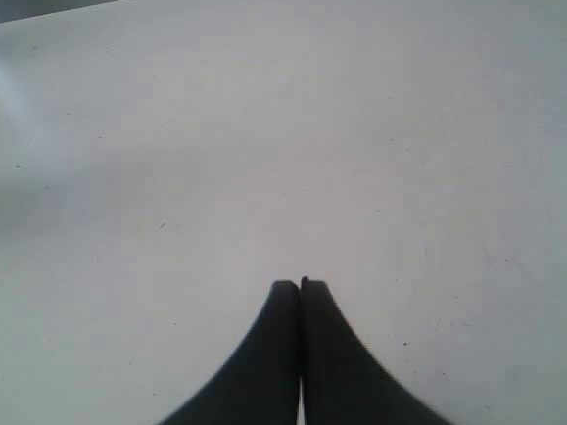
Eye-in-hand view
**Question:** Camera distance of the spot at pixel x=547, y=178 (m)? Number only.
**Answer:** 0.314

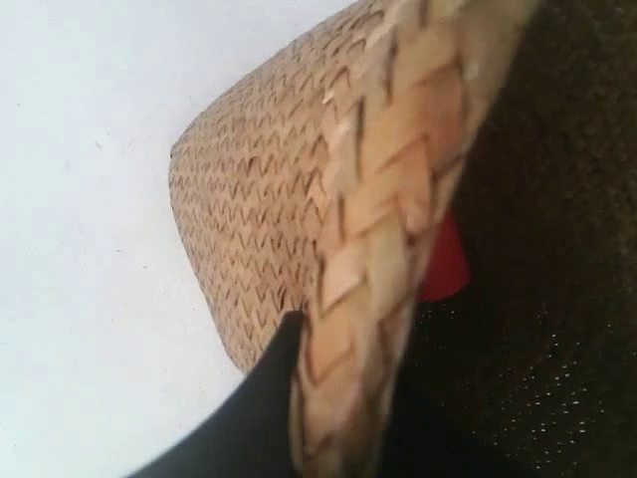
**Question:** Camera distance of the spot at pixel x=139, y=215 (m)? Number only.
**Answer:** 0.274

